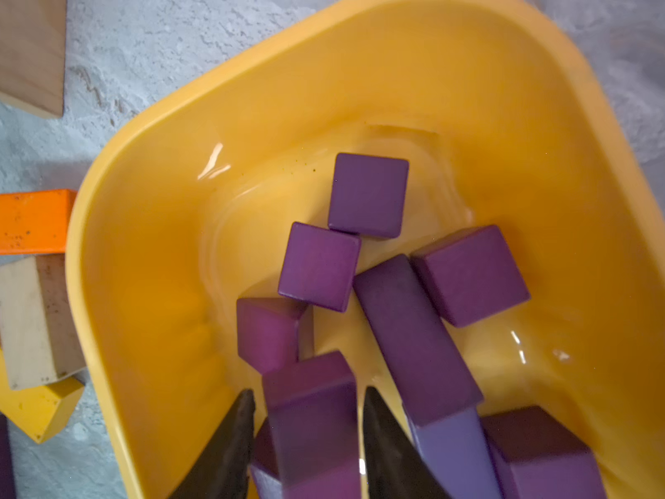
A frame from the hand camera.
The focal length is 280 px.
Estimate the gripper-frame move that brings the fingertips to the bin located at 147,241.
Shift 2.6 inches to the left, 1.4 inches up and 1.7 inches forward.
Figure out the distance from the fingertips to the blurred purple brick located at 310,414.
It measures 0.4 inches.
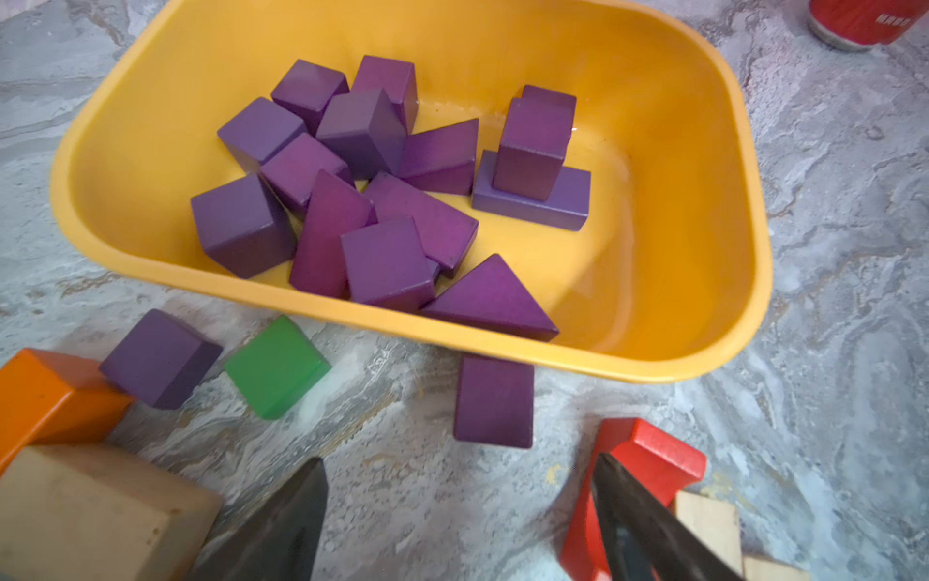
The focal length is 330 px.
Estimate the gripper-frame move that brings the fingertips to the cube located at 160,357.
Shift 5.0 inches to the left, 0.0 inches up and 1.9 inches forward.
Figure out the distance from the fingertips to the bin located at 678,201.
It measures 5.7 inches.
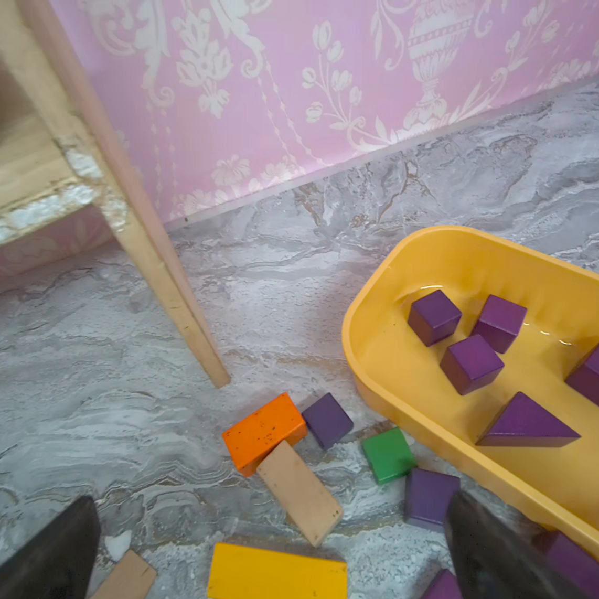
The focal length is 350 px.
Estimate the gripper-frame move that brings the fingertips to the yellow block located at 278,580.
Shift 0.1 inches to the right, 6.4 inches down and 2.6 inches forward.
Figure out the distance from the fingertips to the orange block located at 265,434.
It measures 6.9 inches.
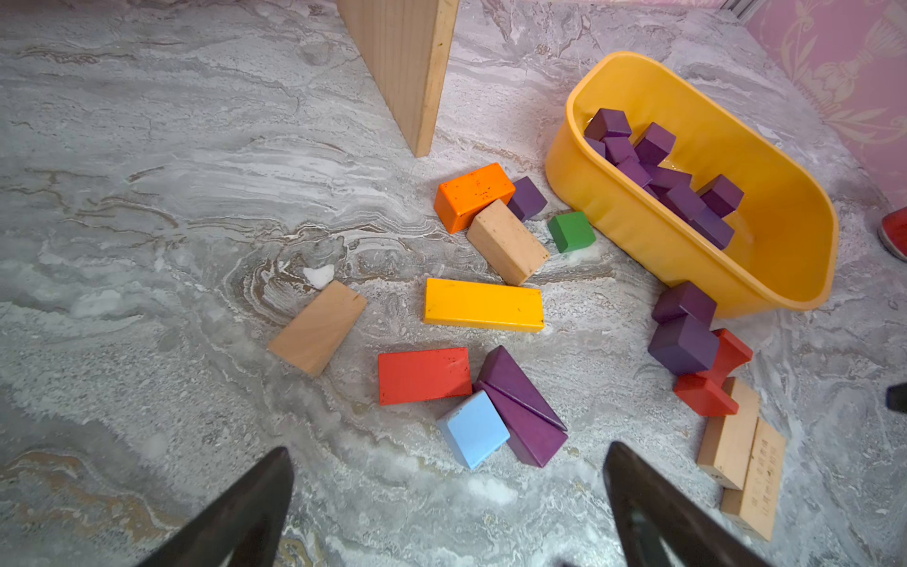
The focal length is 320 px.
Estimate the gripper-frame move that brings the fingertips to the small cube located at 526,197.
Shift 2.7 inches to the right, 0.8 inches up and 8.6 inches forward.
Figure out the distance from the fingertips to the yellow storage bin located at 614,211.
It measures 9.5 inches.
